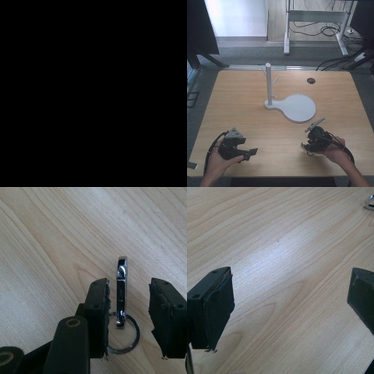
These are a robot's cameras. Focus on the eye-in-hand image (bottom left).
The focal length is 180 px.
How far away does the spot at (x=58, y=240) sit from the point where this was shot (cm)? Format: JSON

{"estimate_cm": 14.5}

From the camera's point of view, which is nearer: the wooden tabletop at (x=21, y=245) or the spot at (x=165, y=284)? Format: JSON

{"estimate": "spot at (x=165, y=284)"}

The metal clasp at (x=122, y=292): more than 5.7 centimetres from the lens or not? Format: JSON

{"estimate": true}

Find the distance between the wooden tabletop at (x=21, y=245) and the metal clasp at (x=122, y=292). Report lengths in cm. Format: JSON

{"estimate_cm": 9.4}

